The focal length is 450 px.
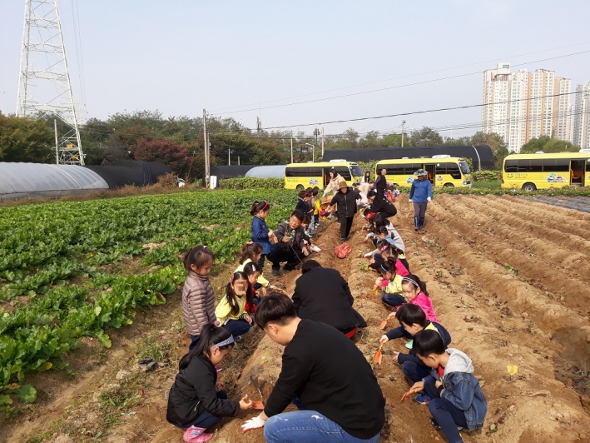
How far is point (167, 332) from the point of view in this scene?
7131 millimetres

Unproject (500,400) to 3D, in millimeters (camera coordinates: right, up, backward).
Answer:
(2063, -1800, -4475)

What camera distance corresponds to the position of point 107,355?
20.2ft

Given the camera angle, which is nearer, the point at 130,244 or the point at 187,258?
the point at 187,258

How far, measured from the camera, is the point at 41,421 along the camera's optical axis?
4.70m

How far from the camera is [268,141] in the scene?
71871 millimetres

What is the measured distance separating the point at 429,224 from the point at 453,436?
12343 millimetres

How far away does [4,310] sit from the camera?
718 centimetres

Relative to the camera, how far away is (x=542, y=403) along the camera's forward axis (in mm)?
4135

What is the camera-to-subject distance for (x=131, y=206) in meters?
20.1

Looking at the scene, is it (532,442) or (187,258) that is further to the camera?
(187,258)

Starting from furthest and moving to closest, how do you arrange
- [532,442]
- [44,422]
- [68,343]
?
[68,343], [44,422], [532,442]

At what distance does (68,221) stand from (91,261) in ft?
15.5

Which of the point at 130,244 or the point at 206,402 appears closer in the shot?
the point at 206,402

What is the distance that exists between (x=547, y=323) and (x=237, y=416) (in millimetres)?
4791

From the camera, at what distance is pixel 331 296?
5161 mm

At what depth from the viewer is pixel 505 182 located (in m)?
30.1

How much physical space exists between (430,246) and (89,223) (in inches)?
400

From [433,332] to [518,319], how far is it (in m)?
3.70

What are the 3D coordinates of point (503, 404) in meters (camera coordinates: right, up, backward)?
(2.06, -1.80, -4.40)

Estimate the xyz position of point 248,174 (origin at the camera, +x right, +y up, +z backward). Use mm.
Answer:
(-5206, 5254, -49776)

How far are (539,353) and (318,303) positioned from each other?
2.99 meters

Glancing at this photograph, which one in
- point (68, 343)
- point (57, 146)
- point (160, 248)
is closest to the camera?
point (68, 343)
